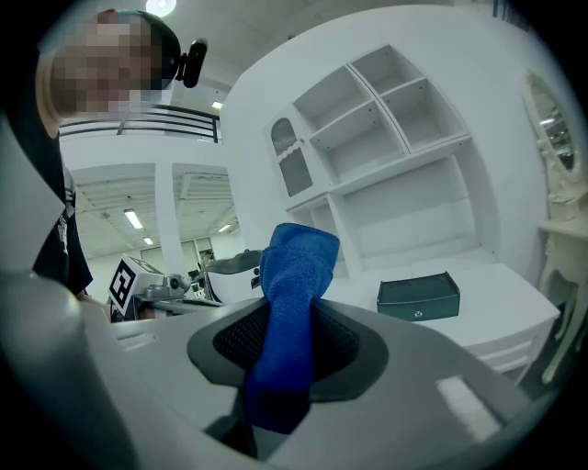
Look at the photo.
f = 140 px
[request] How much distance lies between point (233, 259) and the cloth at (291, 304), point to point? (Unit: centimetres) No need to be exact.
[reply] 98 centimetres
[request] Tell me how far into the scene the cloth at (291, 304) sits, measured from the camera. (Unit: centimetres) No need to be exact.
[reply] 9 centimetres
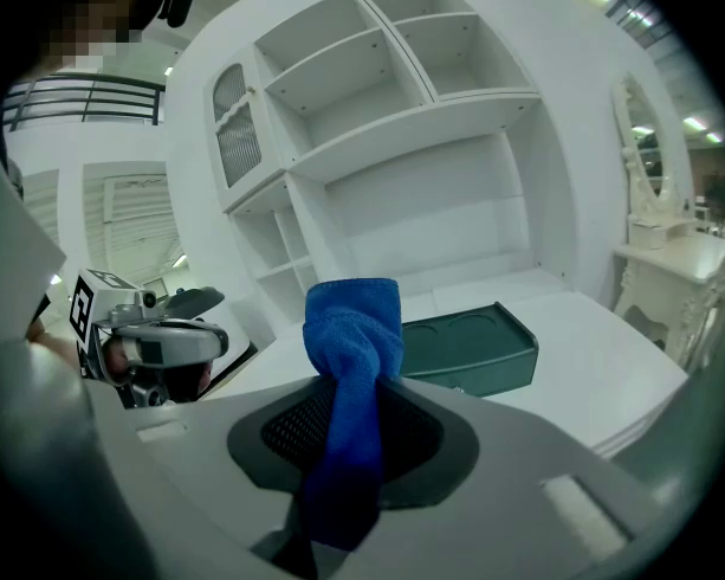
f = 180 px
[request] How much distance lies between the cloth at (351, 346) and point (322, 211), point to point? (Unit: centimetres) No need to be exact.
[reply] 57 centimetres
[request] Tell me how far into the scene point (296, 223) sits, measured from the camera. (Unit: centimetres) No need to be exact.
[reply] 73 centimetres
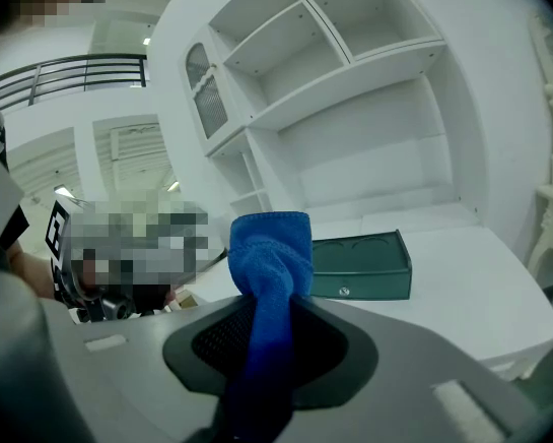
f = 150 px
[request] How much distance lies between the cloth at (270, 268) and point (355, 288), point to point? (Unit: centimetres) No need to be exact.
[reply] 24 centimetres
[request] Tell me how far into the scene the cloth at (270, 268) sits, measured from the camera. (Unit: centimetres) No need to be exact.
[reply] 11 centimetres
